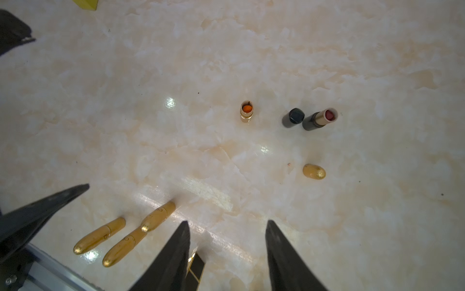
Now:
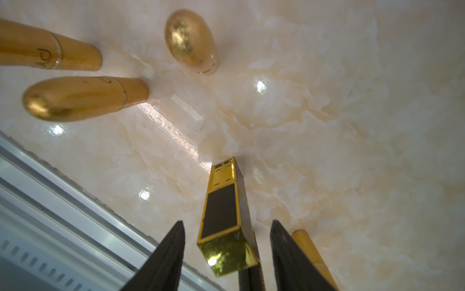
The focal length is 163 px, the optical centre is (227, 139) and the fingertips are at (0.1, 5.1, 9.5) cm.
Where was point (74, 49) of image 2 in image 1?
[114, 225]
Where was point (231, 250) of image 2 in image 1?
out of view
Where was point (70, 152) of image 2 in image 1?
[111, 276]
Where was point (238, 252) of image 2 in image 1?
out of view
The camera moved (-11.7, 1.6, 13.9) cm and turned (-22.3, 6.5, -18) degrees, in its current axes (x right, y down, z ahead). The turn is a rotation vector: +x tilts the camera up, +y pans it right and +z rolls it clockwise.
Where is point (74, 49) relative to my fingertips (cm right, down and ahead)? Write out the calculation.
In image 1: (114, 225)
Lens distortion: small, but non-square pixels can throw off triangulation
Depth by eye ≈ 10.0 cm
Right of the camera ≈ -9.4 cm
Down from the camera ≈ -5.2 cm
Offset = (right, down, depth) - fingertips = (-9.4, -5.2, 10.0) - (0.1, 5.1, 9.5) = (-9.5, -10.3, 0.5) cm
Is that point where the fingertips would close? no
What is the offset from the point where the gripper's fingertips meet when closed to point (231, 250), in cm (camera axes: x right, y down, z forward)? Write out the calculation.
In image 1: out of view, so can't triangulate
Depth by eye ≈ 7.5 cm
Right of the camera ≈ 0.2 cm
Down from the camera ≈ 4.8 cm
Offset = (right, down, depth) - fingertips = (0.2, 4.8, 7.5) - (0.1, 5.1, 9.5) = (0.1, -0.3, -2.0) cm
Is that point where the fingertips would close? maybe
